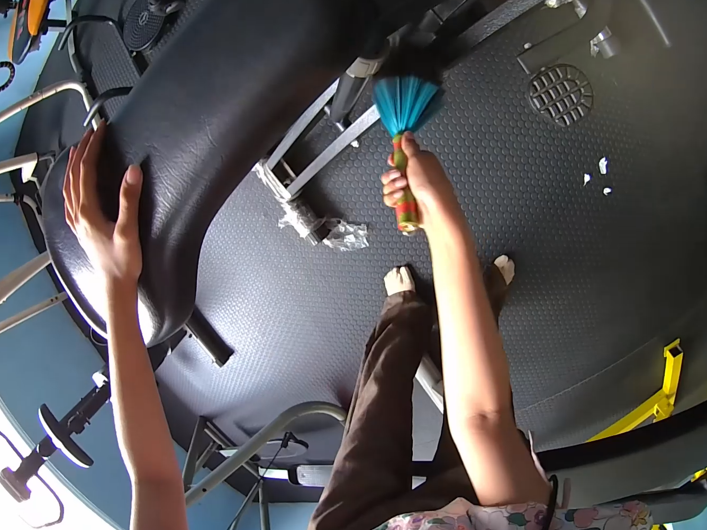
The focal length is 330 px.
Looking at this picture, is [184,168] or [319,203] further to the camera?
[319,203]

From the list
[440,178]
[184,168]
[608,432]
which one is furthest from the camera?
[608,432]

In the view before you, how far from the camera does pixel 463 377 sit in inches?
11.45

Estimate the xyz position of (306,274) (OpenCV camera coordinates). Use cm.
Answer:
(-14.9, 3.1, 102.9)

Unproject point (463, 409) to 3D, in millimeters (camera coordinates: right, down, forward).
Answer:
(108, 145, 288)

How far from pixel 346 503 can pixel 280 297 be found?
763 millimetres

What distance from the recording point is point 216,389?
1.453 metres

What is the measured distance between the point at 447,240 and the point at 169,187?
9.35 inches

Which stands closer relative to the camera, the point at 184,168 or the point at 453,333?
the point at 184,168

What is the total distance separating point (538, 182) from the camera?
0.766m

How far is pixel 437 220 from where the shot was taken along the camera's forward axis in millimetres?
296

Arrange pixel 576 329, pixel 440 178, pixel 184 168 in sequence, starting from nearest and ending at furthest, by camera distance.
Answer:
pixel 184 168
pixel 440 178
pixel 576 329

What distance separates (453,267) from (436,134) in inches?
23.98

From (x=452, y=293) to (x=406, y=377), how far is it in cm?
41.1

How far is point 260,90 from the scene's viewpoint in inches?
6.24

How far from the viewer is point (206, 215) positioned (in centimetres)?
24.6

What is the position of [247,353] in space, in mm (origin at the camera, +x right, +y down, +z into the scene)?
(-434, 369, 1260)

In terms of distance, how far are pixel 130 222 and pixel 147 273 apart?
2.47 inches

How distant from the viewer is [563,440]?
119.1 centimetres

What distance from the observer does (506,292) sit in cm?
88.5

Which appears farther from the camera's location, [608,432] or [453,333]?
[608,432]

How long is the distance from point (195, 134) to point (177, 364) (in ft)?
5.318

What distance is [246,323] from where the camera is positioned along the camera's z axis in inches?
46.76
